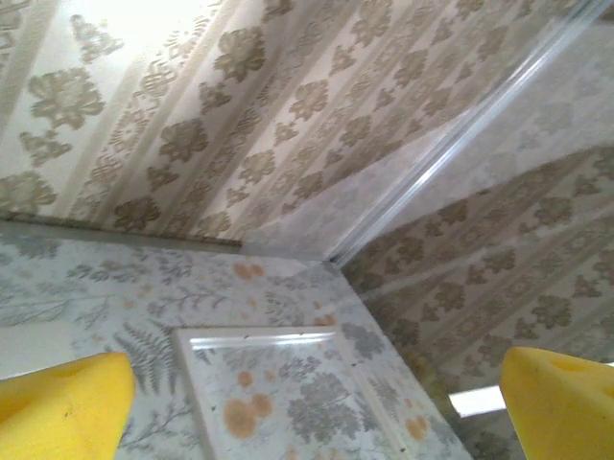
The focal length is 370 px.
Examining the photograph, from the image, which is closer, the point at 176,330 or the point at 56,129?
the point at 56,129

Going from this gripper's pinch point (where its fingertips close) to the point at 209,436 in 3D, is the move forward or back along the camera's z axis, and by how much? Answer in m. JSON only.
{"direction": "forward", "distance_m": 0.300}

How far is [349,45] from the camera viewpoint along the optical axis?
0.523 m

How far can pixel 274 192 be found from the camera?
0.677m

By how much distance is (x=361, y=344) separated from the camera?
74.7cm

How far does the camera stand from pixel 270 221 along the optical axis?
2.428 ft

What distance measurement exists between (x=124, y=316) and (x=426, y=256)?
66.3 cm

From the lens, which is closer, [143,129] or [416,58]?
[143,129]

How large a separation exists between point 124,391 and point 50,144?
1.363 ft

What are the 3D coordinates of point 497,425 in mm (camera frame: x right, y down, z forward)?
(377, 392, 746)

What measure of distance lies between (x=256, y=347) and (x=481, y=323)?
50.6cm

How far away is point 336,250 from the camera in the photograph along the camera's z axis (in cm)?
98.5

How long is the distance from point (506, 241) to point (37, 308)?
0.799 metres

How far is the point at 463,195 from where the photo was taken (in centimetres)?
84.3

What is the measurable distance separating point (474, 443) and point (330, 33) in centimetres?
81.7

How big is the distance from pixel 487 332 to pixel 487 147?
40.2 cm

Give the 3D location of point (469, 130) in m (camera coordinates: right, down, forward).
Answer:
(0.362, -0.227, 0.845)

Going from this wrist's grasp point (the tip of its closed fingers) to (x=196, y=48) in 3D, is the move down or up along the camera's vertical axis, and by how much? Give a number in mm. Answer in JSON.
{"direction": "up", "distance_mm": 238}

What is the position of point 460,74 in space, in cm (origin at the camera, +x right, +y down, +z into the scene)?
(28.7, -30.0, 71.2)

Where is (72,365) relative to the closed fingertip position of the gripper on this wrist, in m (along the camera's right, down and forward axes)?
(-0.055, -0.004, -0.010)

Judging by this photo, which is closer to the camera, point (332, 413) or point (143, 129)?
point (143, 129)

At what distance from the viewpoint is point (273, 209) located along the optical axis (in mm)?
716

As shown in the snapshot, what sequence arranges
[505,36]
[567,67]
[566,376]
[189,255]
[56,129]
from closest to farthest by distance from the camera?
[566,376], [56,129], [189,255], [505,36], [567,67]

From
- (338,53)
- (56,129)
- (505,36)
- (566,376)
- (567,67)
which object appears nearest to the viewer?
(566,376)

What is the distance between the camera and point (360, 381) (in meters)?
0.650

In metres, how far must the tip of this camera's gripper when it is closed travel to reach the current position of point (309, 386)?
0.503

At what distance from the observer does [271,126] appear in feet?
1.824
